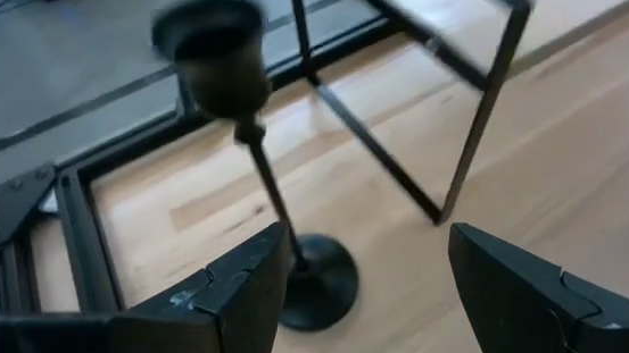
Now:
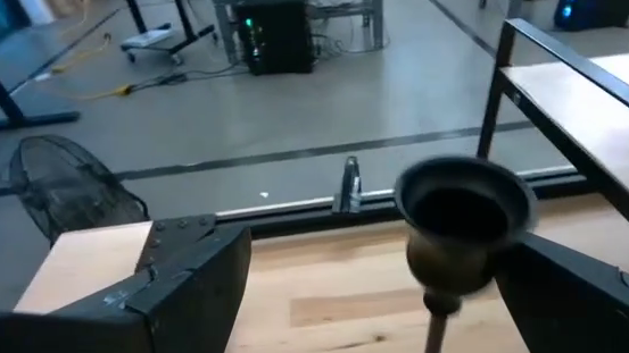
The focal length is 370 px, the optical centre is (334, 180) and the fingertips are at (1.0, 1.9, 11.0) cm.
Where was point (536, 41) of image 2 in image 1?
out of view
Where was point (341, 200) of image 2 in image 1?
[183, 102]
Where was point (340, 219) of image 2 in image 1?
[187, 122]
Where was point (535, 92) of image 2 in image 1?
out of view
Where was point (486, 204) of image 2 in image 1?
[234, 31]
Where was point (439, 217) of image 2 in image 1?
[202, 52]
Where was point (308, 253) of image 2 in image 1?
[172, 164]
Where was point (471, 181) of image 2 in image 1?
[214, 15]
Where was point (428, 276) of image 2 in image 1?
[220, 105]
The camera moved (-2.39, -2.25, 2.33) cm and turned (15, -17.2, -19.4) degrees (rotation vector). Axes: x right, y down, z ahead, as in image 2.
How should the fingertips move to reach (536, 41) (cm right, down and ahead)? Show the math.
Match in image 1: out of view, so can't triangulate
Estimated depth ~ 21.7 cm
Right of the camera ~ 12.0 cm
Down from the camera ~ -8.3 cm
From the fingertips = (right, down, depth) - fingertips = (12.0, -8.3, 21.7) - (1.0, 1.9, 11.0) = (11.0, -10.2, 10.7) cm
Is that point where the fingertips would close? no
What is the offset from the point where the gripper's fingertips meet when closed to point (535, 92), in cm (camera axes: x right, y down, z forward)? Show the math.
Match in image 1: out of view, so can't triangulate
Estimated depth ~ 24.3 cm
Right of the camera ~ 13.3 cm
Down from the camera ~ -5.9 cm
From the fingertips = (right, down, depth) - fingertips = (13.3, -5.9, 24.3) - (1.0, 1.9, 11.0) = (12.3, -7.8, 13.3) cm
Is that point where the fingertips would close? no
